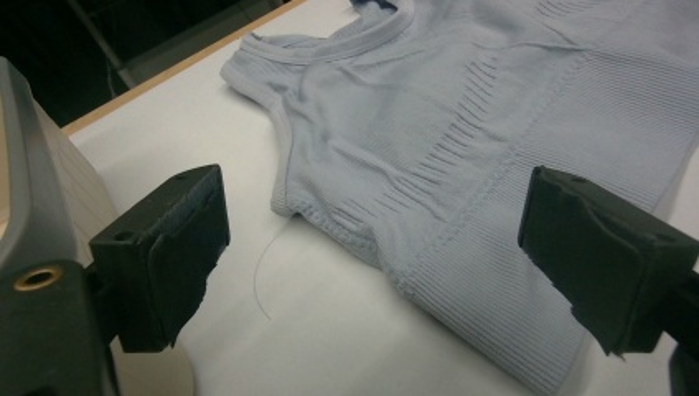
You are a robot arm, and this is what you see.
Is the surface at 419,22 nearer the camera than the surface at 556,339, or is it the reverse?
(a) the surface at 419,22
(b) the surface at 556,339
b
Given the surface at 107,53 and the surface at 658,274, return the one closer to the camera.
(a) the surface at 107,53
(b) the surface at 658,274
b
What distance is the surface at 436,45 from the camera at?
(a) 10 cm
(b) 5 cm
(c) 21 cm
c
Looking from the camera, how much further away is the surface at 119,73 than the surface at 234,200?
(a) 48 cm
(b) 120 cm
(c) 76 cm
b
